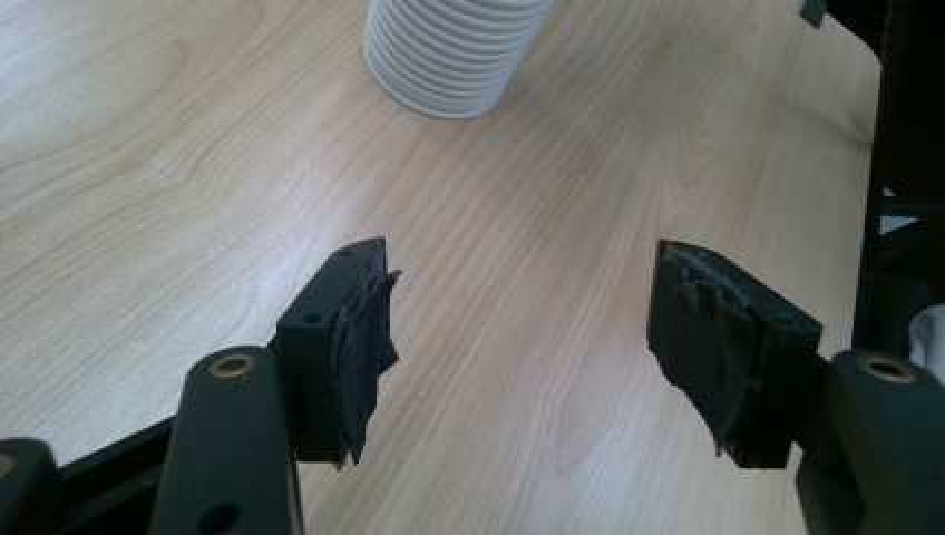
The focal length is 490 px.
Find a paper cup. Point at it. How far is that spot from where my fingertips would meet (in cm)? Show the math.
Where the fingertips would meet: at (513, 299), depth ~ 11.4 cm
Paper cup: at (444, 45), depth ~ 19.3 cm
Ahead = object depth - fingertip depth = 19.3 - 11.4 = 7.9 cm
Right of the fingertips ~ -2.1 cm
Down from the fingertips ~ -9.6 cm
Distance = sqrt(ahead**2 + right**2 + down**2) = sqrt(7.9**2 + (-2.1)**2 + (-9.6)**2) = 12.6 cm
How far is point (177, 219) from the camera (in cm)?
17.2
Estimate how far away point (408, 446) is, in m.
0.17
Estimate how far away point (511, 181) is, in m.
0.23
